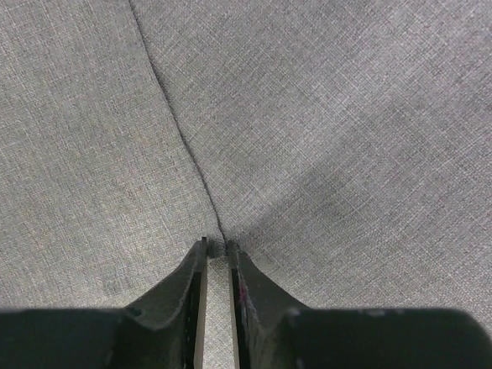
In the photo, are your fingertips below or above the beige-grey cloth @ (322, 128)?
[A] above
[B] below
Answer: B
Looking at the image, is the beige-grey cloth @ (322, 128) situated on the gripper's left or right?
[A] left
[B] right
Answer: B
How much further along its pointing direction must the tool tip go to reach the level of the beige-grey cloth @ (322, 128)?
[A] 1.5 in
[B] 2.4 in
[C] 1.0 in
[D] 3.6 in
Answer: C
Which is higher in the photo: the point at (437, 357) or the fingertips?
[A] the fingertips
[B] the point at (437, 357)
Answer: A
